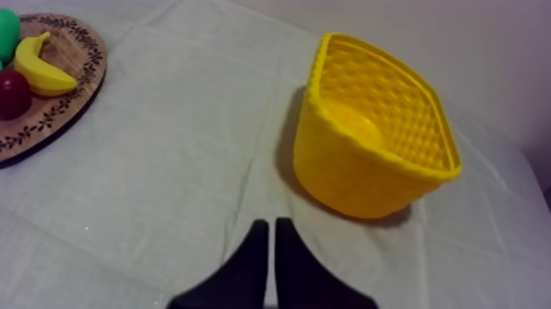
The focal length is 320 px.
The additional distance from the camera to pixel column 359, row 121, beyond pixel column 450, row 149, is 5.2 inches.
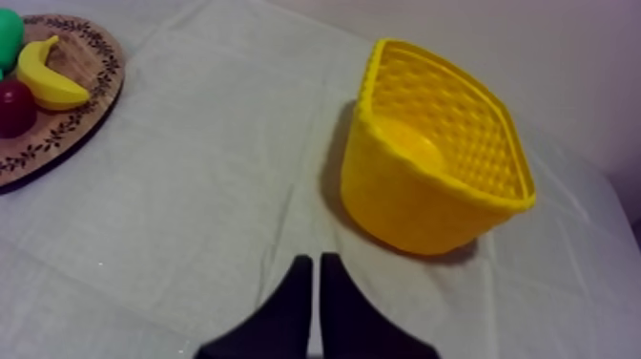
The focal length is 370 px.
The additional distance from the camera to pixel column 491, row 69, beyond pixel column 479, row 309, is 11.0 inches.
